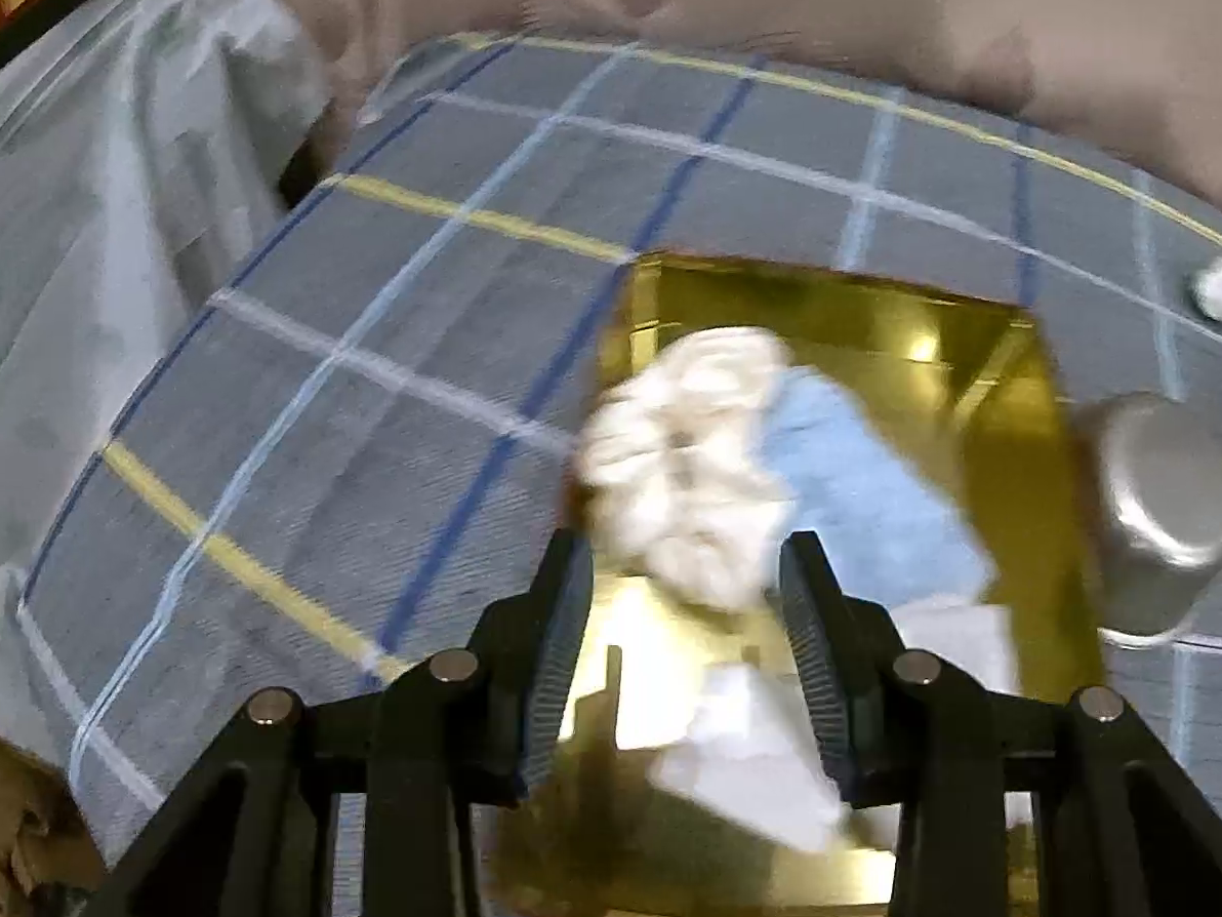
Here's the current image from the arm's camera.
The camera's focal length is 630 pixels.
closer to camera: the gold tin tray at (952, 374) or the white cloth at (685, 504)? The white cloth
